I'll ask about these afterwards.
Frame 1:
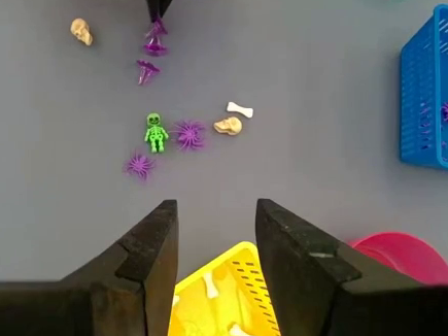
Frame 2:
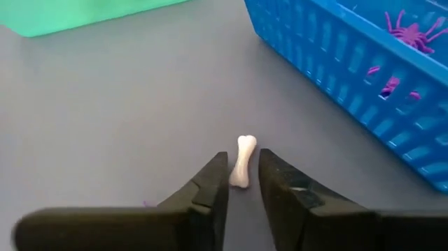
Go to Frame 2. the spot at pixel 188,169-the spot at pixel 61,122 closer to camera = spot at pixel 188,169
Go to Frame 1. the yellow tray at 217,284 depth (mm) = 294
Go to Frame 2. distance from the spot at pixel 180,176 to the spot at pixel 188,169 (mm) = 4
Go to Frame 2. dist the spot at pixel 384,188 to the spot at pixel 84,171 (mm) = 130
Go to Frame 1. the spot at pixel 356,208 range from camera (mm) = 337
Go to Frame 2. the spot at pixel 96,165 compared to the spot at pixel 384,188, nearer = spot at pixel 384,188
